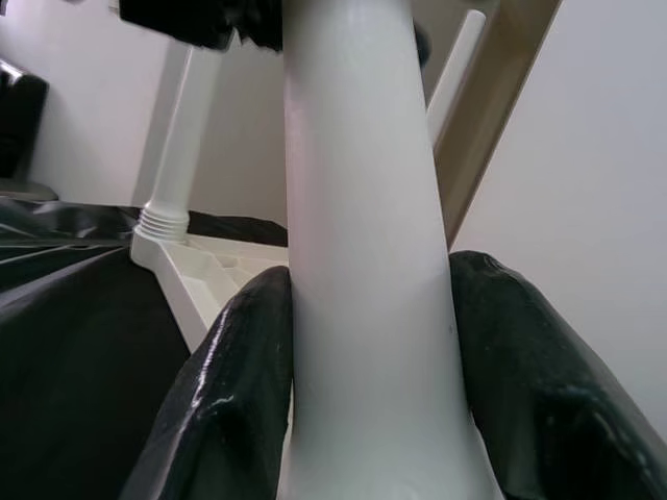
* **depth to point (248, 328):** 7.0 cm
* **distance between point (505, 333) and point (410, 261):** 2.4 cm
* **depth at point (428, 332):** 8.1 cm
* **farther target (point (410, 261), point (173, 131)):** Point (173, 131)
* **farther target (point (444, 274), point (505, 333)):** Point (444, 274)
* **point (395, 382) distance to camera:** 7.7 cm
